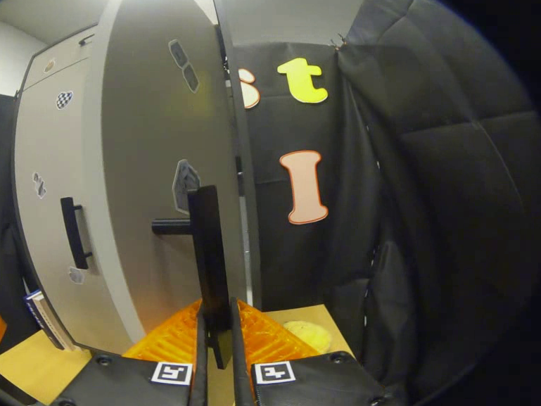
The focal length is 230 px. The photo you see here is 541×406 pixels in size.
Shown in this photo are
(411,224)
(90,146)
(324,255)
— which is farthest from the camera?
(324,255)

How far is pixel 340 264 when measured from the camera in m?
0.35

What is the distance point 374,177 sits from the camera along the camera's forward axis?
30.0 centimetres

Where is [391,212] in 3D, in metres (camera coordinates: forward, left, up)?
(0.282, -0.170, -0.014)

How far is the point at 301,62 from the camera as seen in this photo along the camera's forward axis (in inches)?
11.69

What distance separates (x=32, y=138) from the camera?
8.7 cm

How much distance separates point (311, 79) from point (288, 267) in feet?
1.10

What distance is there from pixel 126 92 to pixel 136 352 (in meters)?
0.14

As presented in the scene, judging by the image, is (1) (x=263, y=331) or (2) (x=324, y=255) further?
(2) (x=324, y=255)

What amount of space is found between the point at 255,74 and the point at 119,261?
0.34 meters

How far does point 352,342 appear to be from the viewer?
0.35m

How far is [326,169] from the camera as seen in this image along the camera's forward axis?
1.070ft

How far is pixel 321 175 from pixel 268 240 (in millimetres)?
136

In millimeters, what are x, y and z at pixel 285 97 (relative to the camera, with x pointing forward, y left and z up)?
(306, -31, 178)

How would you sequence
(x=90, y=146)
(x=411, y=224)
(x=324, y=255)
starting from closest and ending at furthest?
1. (x=90, y=146)
2. (x=411, y=224)
3. (x=324, y=255)

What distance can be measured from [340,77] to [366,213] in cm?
24.1

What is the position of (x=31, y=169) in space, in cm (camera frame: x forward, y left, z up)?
(9.1, 16.9, 3.0)

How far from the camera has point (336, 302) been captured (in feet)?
1.17

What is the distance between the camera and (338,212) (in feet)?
1.10

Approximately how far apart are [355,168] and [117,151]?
307 millimetres

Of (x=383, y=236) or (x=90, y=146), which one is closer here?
(x=90, y=146)

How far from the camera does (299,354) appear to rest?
0.253 ft

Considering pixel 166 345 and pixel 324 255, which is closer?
pixel 166 345
